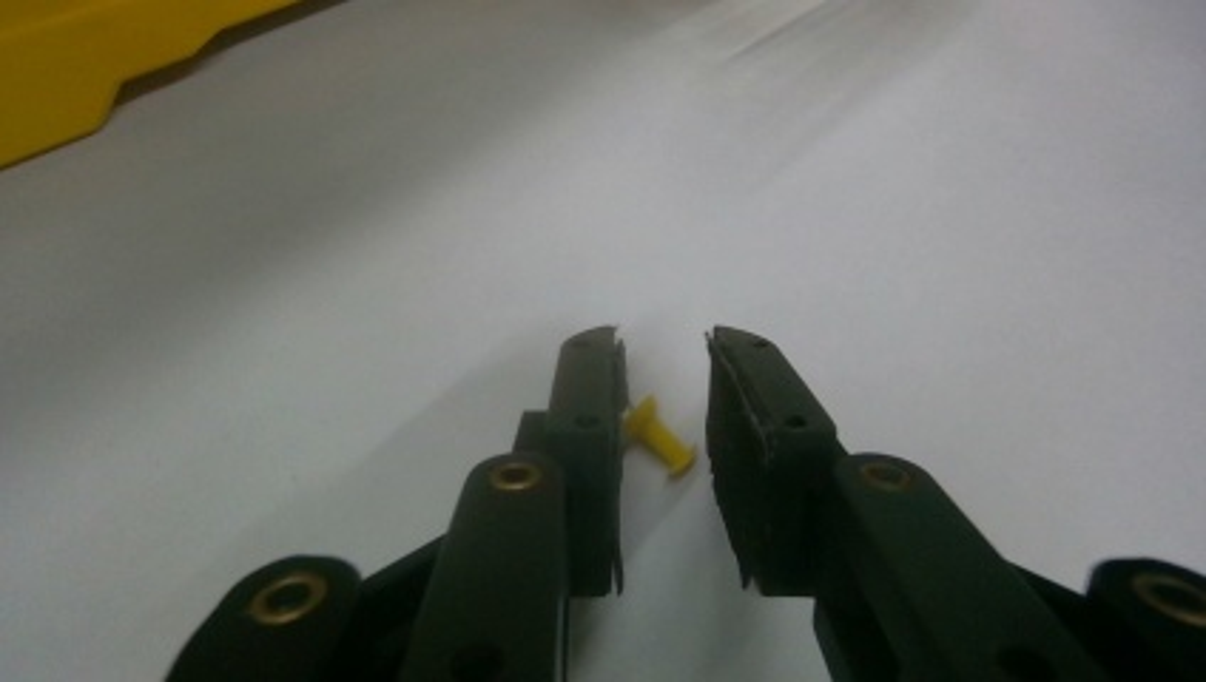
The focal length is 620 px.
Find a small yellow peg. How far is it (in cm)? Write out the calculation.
Position in the image: (658, 436)
Endpoints: (630, 406), (682, 474)
Size in the image = √((682 - 630)² + (474 - 406)²) = 86 px
True size ≈ 1.6 cm
Distance = focal length · true size / size in the image = 620 · 1.6 / 86 = 11.5 cm
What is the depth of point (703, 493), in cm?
11.4
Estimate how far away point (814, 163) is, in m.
0.16
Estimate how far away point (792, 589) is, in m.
0.08
